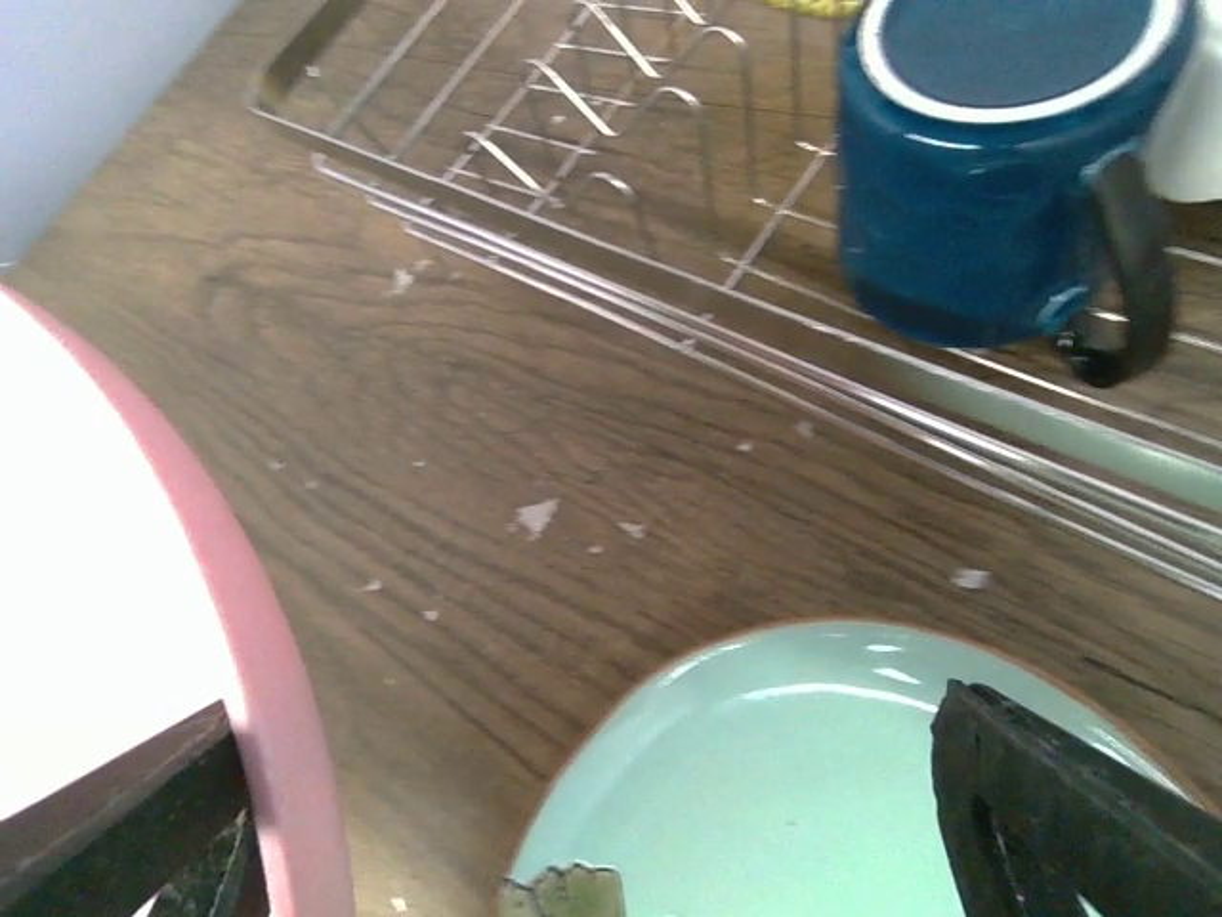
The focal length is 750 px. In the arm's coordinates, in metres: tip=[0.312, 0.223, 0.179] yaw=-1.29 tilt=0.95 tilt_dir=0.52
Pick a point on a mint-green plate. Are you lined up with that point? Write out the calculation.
Mint-green plate: at (753, 784)
Where the gripper would land, going straight down: (771, 789)
Gap right in the picture ≈ -0.005 m
Gap up in the picture ≈ 0.001 m
Picture right, in the arm's axes = (cos(yaw), sin(yaw)) = (cos(-1.29), sin(-1.29)) = (0.277, -0.961)
Picture up, in the arm's axes = (-sin(yaw), cos(yaw)) = (0.961, 0.277)
Move = gap right · picture right + gap up · picture up = -0.005 · (0.277, -0.961) + 0.001 · (0.961, 0.277) = (0.000, 0.005) m
Goal = tip + move = (0.312, 0.223) + (0.000, 0.005) = (0.312, 0.228) m
Length of the move = √(0.000² + 0.005²) = 0.005 m
Lined up (within 0.02 m)? 0.005 < 0.02, so yes
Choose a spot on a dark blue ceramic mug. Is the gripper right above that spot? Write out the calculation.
Dark blue ceramic mug: at (999, 115)
Where the gripper would land, going straight down: (771, 789)
Gap right in the picture ≈ 0.079 m
Gap up in the picture ≈ 0.137 m
Picture right, in the arm's axes = (cos(yaw), sin(yaw)) = (cos(-1.29), sin(-1.29)) = (0.277, -0.961)
Picture up, in the arm's axes = (-sin(yaw), cos(yaw)) = (0.961, 0.277)
Move = gap right · picture right + gap up · picture up = 0.079 · (0.277, -0.961) + 0.137 · (0.961, 0.277) = (0.154, -0.038) m
Goal = tip + move = (0.312, 0.223) + (0.154, -0.038) = (0.466, 0.185) m
Length of the move = √(0.154² + (-0.038)²) = 0.159 m
Lined up (within 0.02 m)? 0.159 ≥ 0.02, so no
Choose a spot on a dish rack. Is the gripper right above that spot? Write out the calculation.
Dish rack: at (631, 157)
Where the gripper would land, going straight down: (771, 789)
Gap right in the picture ≈ -0.044 m
Gap up in the picture ≈ 0.290 m
Picture right, in the arm's axes = (cos(yaw), sin(yaw)) = (cos(-1.29), sin(-1.29)) = (0.277, -0.961)
Picture up, in the arm's axes = (-sin(yaw), cos(yaw)) = (0.961, 0.277)
Move = gap right · picture right + gap up · picture up = -0.044 · (0.277, -0.961) + 0.290 · (0.961, 0.277) = (0.267, 0.123) m
Goal = tip + move = (0.312, 0.223) + (0.267, 0.123) = (0.579, 0.346) m
Length of the move = √(0.267² + 0.123²) = 0.294 m
Lined up (within 0.02 m)? 0.294 ≥ 0.02, so no
